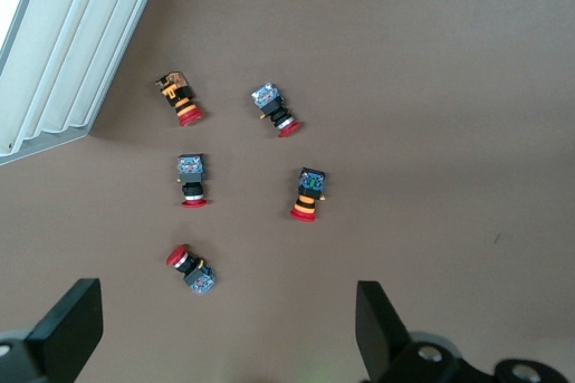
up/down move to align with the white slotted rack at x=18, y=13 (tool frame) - Up by 15.1cm
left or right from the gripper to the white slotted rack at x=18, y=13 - Left
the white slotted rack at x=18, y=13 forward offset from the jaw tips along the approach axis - 20.3cm
